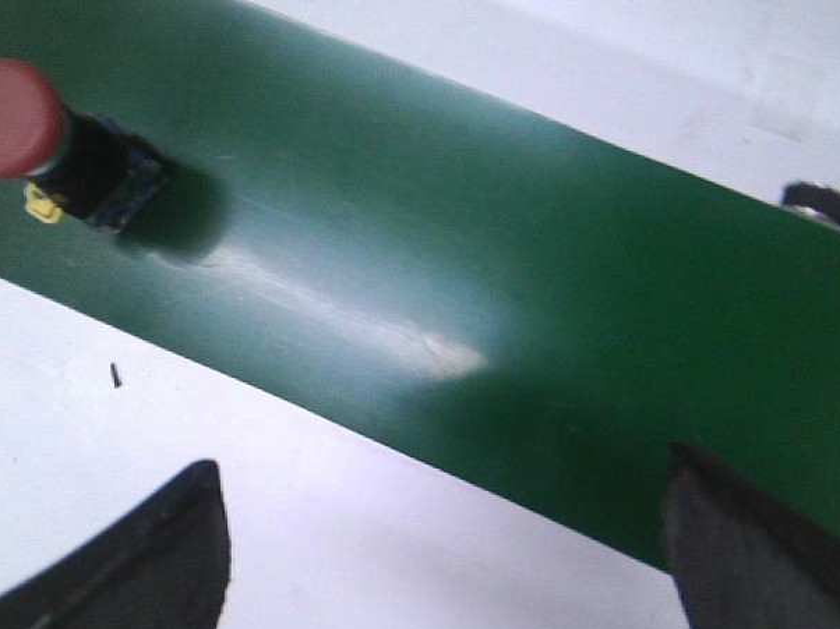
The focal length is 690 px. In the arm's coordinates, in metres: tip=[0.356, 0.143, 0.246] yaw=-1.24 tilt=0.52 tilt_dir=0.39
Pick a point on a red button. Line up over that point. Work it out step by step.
Red button: at (30, 105)
Spot straight below the gripper: (468, 463)
Gap right in the image ≈ -0.130 m
Gap up in the image ≈ 0.114 m
Image right, in the arm's axes = (cos(yaw), sin(yaw)) = (cos(-1.24), sin(-1.24)) = (0.325, -0.946)
Image up, in the arm's axes = (-sin(yaw), cos(yaw)) = (0.946, 0.325)
Move = gap right × image right + gap up × image up = -0.130 × (0.325, -0.946) + 0.114 × (0.946, 0.325) = (0.066, 0.160) m
New position = tip + move = (0.356, 0.143) + (0.066, 0.160) = (0.422, 0.303) m
Length of the move = √(0.066² + 0.160²) = 0.173 m
Lined up before the move (within 0.02 m)? 0.173 ≥ 0.02, so no
